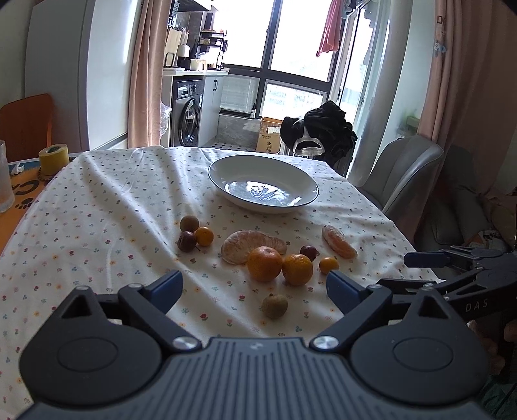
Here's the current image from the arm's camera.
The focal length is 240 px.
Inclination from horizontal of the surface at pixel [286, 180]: 33 degrees
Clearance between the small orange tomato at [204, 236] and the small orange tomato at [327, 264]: 146 mm
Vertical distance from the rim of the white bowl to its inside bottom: 32 mm
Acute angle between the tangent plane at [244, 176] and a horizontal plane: 21 degrees
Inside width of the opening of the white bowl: 195 mm
